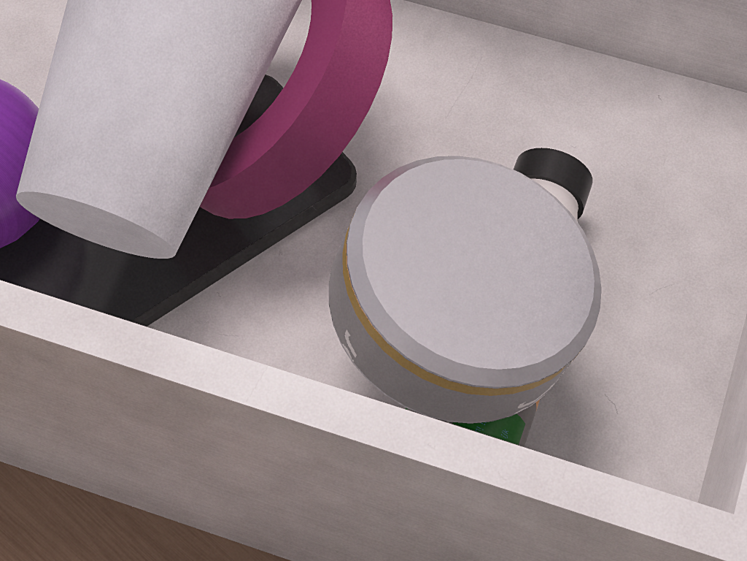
Depth to the can at (463, 289), please. In mm, please. Answer in JSON.
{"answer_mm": 469}
Quick check: how far is the can at (463, 289) from the spot at (459, 128) (mm)? Answer in JSON.
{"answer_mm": 150}
what is distance of the spot at (451, 402) to the camera
In mm, please. Answer in JSON.
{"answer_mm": 468}
Which is nearer in depth, the spot at (669, 26) or the spot at (144, 338)? Answer in JSON.
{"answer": "spot at (144, 338)"}
What's the camera's distance to the spot at (259, 170) (mm)? Answer in JSON.
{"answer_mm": 514}
How much distance separates the camera from the spot at (353, 436) (mm)? Answer in JSON.
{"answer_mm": 409}
Tell me how far into the scene the spot at (459, 128) sits, measured from the camera. In mm, please. Answer in JSON.
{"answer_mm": 604}
Work out how far the spot at (362, 142) is from the camera's viewpoint. In mm, please. Answer in JSON.
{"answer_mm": 601}
